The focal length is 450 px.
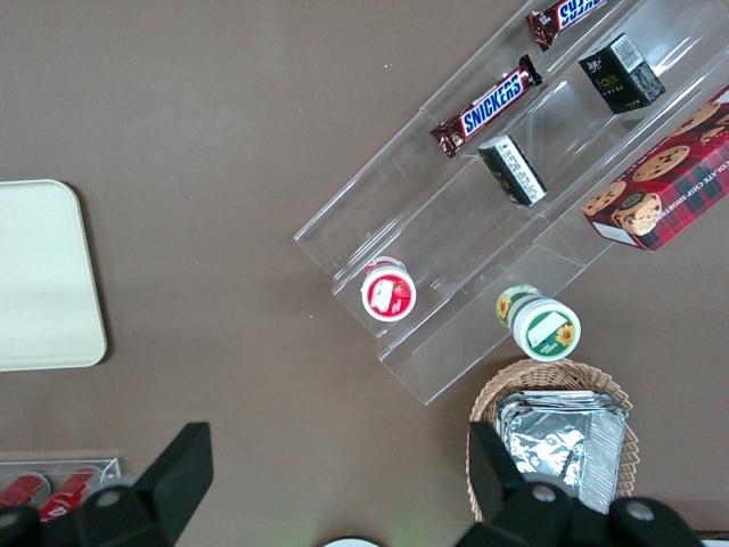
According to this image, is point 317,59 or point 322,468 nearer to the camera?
point 317,59

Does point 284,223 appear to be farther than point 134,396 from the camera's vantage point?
No

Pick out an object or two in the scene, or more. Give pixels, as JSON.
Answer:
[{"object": "cream tray", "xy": [39, 274]}]

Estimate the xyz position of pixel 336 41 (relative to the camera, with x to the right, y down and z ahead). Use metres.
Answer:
(-0.041, -0.269, 0.534)

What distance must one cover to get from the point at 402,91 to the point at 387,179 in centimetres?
10.6

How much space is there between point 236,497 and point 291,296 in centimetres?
32.2

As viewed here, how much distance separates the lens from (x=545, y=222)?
1.609 feet

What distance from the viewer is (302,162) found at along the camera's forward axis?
565 millimetres

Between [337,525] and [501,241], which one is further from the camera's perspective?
[337,525]

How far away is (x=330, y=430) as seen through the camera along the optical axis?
2.128ft

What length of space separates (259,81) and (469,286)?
0.35m

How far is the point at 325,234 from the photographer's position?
0.59 meters

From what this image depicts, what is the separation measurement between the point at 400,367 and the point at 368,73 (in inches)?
13.95

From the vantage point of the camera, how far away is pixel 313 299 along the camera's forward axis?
1.988 feet

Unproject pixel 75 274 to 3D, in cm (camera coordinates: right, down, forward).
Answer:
(-38.3, 0.5, 59.0)

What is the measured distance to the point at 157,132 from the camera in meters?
0.56

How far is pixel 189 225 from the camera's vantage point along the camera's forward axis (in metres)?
0.58

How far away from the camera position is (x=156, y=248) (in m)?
0.59
